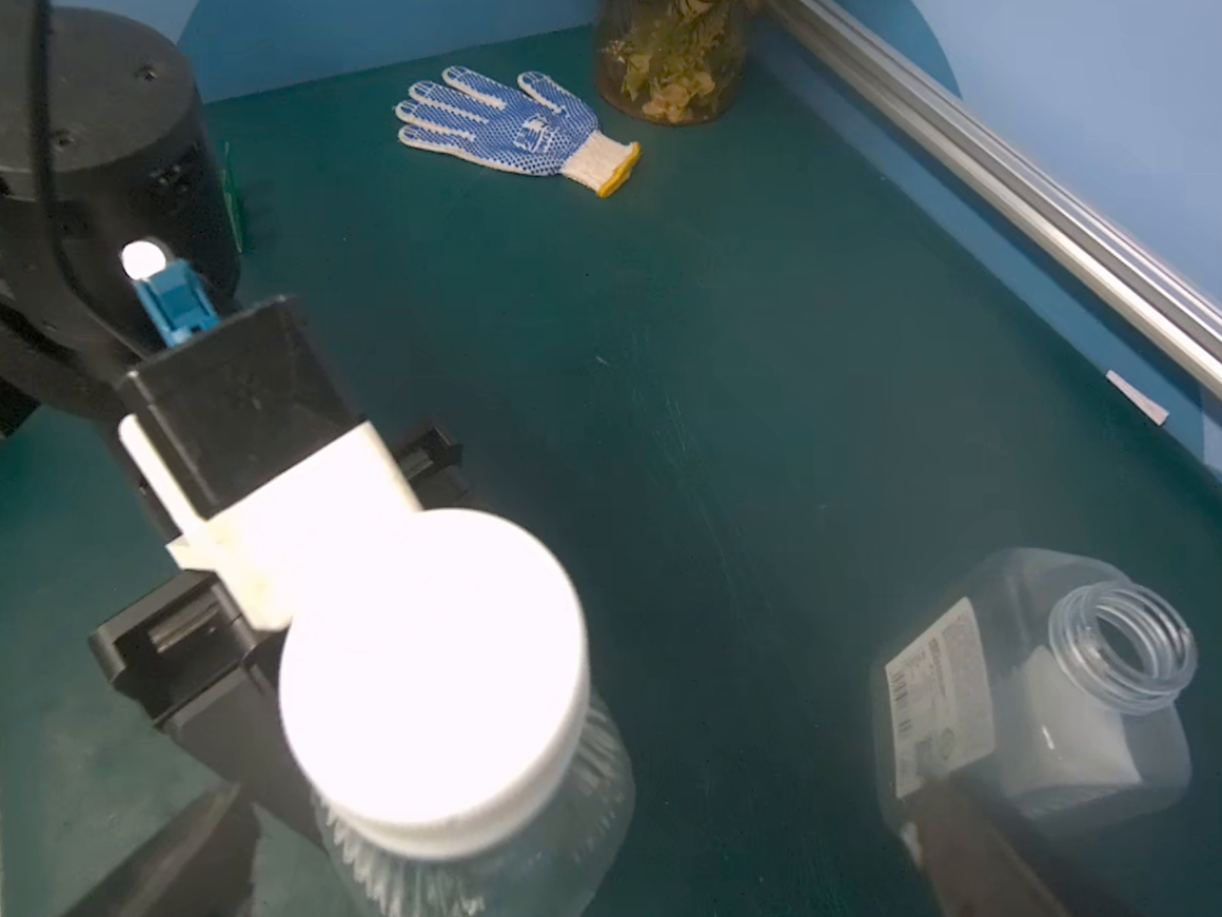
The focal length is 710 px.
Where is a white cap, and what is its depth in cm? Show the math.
Location: (434, 649)
Endpoints: (350, 568), (542, 807)
Apparent size = sqrt((542 - 350)**2 + (807 - 568)**2) = 307 px
Physical size ~ 3.6 cm
Depth = focal length * physical size / apparent size = 710 * 3.6 / 307 = 8.3 cm
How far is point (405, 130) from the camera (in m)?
0.646
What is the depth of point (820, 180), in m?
0.651
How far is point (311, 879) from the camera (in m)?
0.321
